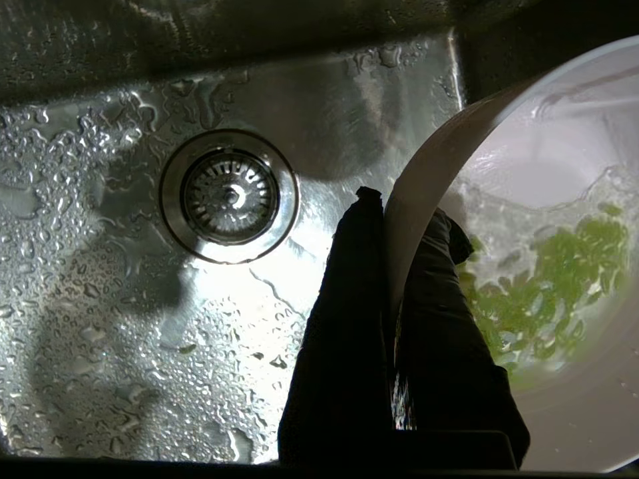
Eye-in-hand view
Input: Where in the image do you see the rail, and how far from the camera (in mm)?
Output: I can't spot any rail.
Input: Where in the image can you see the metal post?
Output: I'd need a view that shows the metal post, and this one doesn't.
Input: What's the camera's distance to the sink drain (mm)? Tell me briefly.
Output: The sink drain lies at roughly 379 millimetres from the camera.
